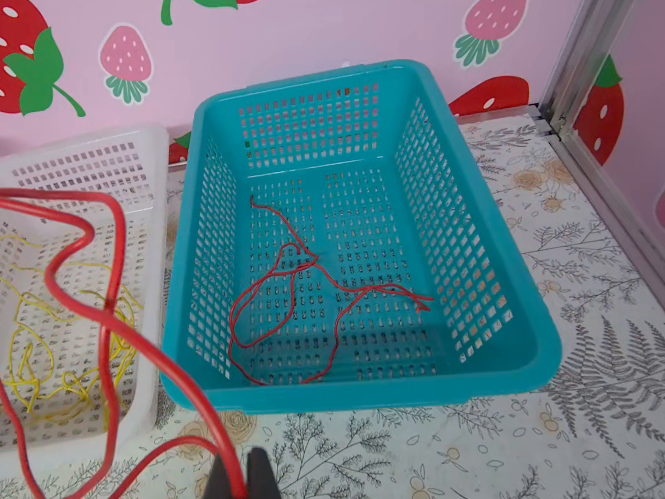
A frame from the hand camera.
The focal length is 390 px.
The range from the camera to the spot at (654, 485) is 33 cm.
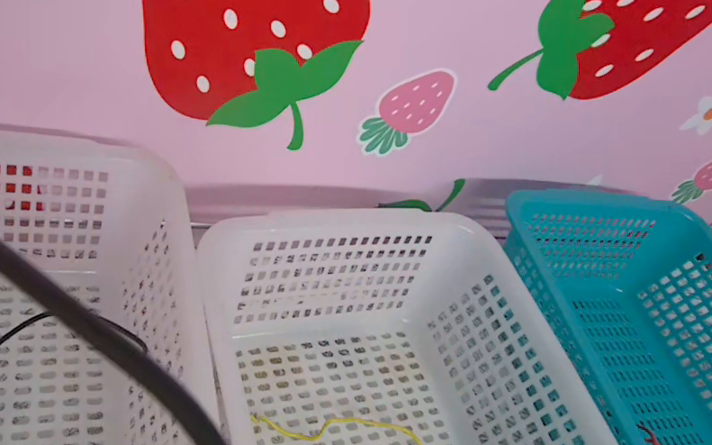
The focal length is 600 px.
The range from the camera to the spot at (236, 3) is 41 cm.
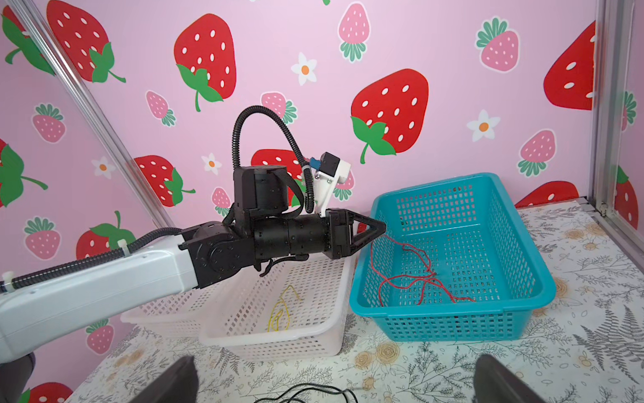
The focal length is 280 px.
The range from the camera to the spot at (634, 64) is 44 cm.
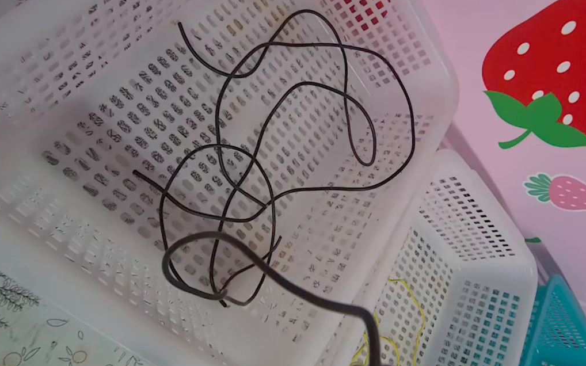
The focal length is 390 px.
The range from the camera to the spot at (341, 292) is 31 cm.
